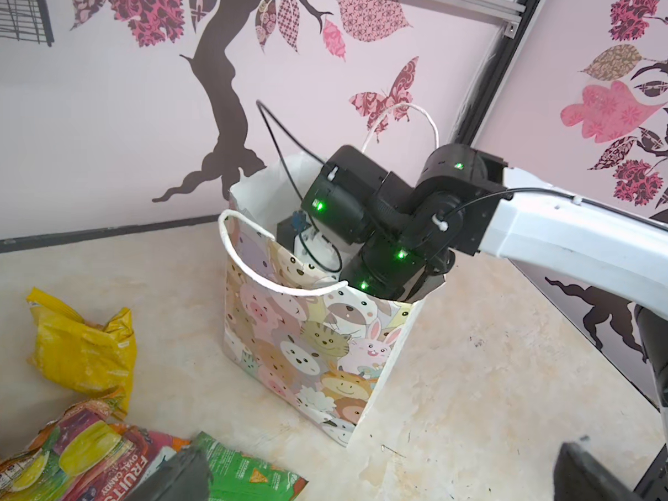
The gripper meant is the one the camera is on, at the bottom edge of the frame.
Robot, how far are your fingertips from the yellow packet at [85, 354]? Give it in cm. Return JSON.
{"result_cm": 44.6}

